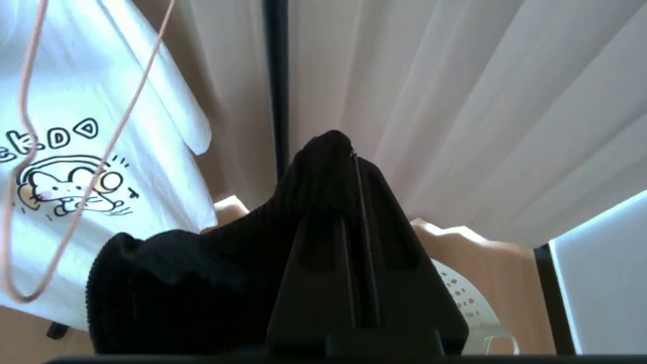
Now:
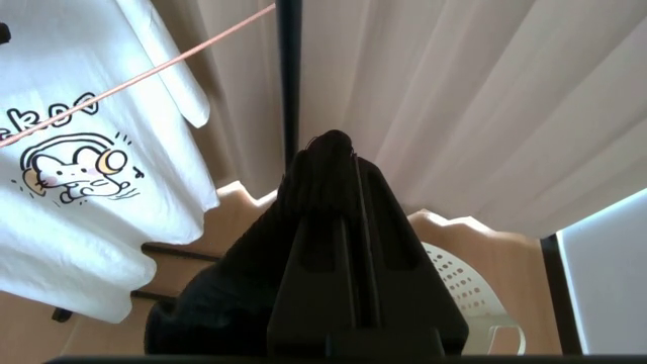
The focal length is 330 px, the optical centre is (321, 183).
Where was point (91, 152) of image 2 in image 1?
[87, 172]
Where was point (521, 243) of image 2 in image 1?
[514, 252]
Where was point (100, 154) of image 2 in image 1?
[96, 174]
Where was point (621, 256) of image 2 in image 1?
[610, 264]
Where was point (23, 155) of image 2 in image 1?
[20, 171]
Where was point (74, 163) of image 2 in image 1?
[69, 181]
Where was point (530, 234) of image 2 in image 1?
[523, 243]
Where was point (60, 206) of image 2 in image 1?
[52, 220]
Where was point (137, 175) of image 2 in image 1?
[132, 195]
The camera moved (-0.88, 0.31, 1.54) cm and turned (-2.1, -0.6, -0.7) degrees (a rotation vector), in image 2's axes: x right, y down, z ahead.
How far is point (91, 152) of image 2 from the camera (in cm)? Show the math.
In image 1: (87, 172)
Lens distortion: small
Corrected for the turn = (87, 172) rotated by (2.1, 0.6, 0.7) degrees = (92, 157)
Parallax in y = 157 - 152 = 5 px, too small to triangulate
Estimated depth ~ 52.0 cm
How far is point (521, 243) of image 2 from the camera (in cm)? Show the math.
In image 1: (514, 252)
Lens distortion: small
Corrected for the turn = (514, 252) rotated by (2.1, 0.6, 0.7) degrees = (516, 242)
Parallax in x = 516 - 521 = -5 px, too small to triangulate
Estimated depth ~ 136.7 cm
